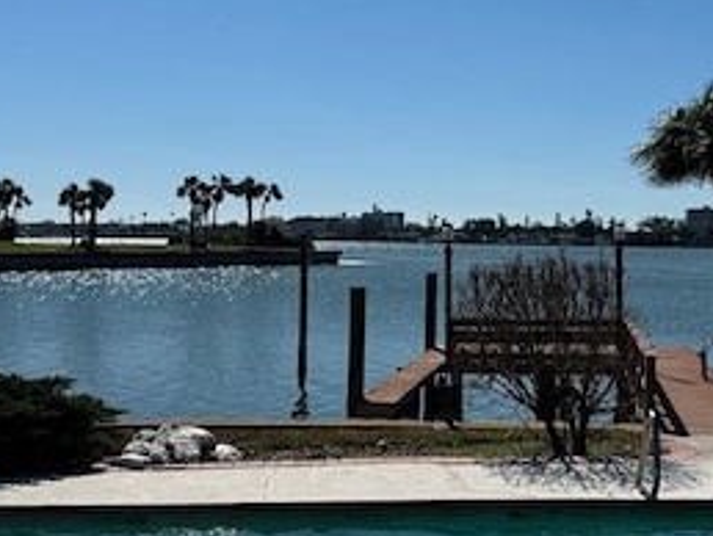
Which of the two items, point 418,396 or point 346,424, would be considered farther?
point 418,396

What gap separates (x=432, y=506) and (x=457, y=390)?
16139mm

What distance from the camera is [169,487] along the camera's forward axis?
13.6 metres

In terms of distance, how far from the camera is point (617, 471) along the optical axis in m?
14.2

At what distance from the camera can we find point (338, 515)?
12433 millimetres

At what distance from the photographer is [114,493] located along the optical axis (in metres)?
13.4

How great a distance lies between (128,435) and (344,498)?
586 cm

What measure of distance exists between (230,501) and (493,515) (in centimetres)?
302

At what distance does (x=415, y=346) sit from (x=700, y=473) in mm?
34225

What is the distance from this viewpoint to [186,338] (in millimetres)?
50332

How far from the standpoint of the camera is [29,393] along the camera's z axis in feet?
51.4

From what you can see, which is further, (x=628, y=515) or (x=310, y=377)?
(x=310, y=377)

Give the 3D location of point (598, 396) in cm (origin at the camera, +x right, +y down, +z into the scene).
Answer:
(369, 195, 1593)

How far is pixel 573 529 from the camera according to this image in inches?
473

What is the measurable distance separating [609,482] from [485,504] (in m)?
1.95

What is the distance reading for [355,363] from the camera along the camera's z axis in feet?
88.1

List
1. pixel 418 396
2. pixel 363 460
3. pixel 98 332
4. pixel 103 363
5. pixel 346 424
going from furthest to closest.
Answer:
pixel 98 332
pixel 103 363
pixel 418 396
pixel 346 424
pixel 363 460

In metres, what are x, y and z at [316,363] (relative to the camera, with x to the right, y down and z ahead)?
(-1.35, 3.50, 40.28)

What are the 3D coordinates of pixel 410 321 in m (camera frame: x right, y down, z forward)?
(3.23, 3.04, 60.91)

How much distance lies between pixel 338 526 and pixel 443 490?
140 cm

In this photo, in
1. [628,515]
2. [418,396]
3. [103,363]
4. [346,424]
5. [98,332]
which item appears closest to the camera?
[628,515]

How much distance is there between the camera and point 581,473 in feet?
45.5

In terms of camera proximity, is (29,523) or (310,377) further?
(310,377)
